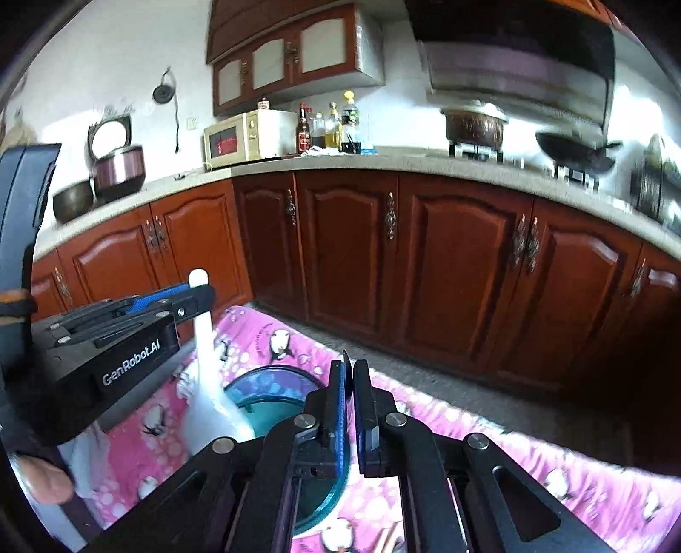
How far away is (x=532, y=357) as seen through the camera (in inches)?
28.19

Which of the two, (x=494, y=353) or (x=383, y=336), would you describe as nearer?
(x=494, y=353)

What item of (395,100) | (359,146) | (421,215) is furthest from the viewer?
(395,100)

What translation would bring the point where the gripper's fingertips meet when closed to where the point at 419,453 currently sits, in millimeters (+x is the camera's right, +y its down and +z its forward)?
(19, 4, -69)

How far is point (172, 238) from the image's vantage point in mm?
893

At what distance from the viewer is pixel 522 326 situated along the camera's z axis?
2.274 feet

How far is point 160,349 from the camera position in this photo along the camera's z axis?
0.275ft

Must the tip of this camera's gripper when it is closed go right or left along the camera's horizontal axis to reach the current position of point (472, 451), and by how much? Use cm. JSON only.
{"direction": "right", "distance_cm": 3.6}

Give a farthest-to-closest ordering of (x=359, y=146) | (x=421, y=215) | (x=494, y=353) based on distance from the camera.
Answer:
1. (x=359, y=146)
2. (x=494, y=353)
3. (x=421, y=215)

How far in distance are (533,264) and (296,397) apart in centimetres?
72.6

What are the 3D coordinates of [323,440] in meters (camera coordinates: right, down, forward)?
(-0.006, 0.042, 0.073)

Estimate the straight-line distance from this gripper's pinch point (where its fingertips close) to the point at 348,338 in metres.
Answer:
1.040

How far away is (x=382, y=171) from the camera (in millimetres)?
714

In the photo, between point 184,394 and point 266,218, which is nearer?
point 184,394

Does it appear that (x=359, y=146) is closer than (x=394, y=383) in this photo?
No

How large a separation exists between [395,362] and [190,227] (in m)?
1.045

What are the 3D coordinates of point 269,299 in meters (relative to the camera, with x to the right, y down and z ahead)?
(-0.379, -0.017, 1.322)

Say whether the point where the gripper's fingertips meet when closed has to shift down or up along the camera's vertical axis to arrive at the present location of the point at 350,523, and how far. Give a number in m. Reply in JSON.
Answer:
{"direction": "down", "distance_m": 0.175}

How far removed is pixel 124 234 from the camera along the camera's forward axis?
0.697 m

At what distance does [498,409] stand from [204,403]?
1.007m

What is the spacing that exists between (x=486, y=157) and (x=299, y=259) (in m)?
0.844

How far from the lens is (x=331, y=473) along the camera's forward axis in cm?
6.4

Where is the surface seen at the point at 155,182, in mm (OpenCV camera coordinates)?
(-1044, -668, 1073)

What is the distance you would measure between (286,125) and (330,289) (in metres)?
0.963

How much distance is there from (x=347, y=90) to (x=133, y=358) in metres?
1.530

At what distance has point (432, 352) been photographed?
94.4 cm

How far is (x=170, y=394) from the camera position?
0.306 m
